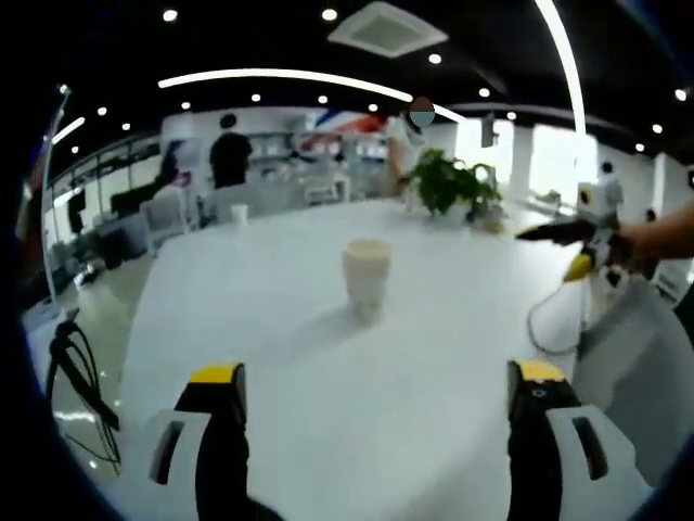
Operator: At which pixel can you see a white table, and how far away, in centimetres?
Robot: 325,402, 21.4 cm
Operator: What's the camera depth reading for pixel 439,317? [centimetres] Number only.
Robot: 35.4
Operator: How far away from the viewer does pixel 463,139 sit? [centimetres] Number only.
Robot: 487.6
